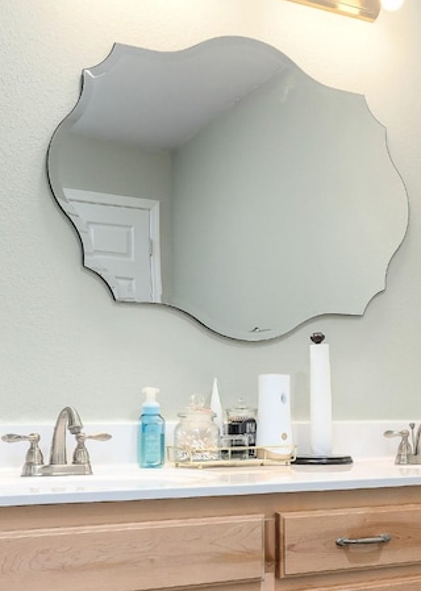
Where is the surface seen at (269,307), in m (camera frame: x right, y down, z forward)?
(0.14, 0.03, 2.12)

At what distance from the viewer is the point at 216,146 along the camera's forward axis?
2095mm

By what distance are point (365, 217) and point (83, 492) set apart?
1224 mm

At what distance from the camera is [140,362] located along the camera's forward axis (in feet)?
6.46

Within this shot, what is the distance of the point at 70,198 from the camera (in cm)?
193

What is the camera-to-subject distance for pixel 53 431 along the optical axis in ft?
5.96

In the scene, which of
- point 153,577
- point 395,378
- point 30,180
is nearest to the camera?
point 153,577

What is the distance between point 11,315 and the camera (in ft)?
6.08

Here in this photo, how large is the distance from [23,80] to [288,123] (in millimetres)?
656

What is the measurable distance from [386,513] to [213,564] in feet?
1.20

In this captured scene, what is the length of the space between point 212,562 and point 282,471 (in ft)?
1.29

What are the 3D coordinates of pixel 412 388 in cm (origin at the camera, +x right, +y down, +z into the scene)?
(54, 25, 227)

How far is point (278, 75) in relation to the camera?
2.21 metres

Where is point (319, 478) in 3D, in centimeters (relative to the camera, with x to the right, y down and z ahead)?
(20, 34, 156)

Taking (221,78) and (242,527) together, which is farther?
(221,78)

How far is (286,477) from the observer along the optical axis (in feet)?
5.25

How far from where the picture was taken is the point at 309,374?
2124mm

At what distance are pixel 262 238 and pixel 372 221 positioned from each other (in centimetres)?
33

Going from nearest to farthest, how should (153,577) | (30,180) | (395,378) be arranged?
1. (153,577)
2. (30,180)
3. (395,378)

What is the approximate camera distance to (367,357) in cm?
222

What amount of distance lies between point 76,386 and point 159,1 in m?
0.91

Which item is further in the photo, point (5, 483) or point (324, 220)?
point (324, 220)

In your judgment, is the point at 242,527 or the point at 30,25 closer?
the point at 242,527
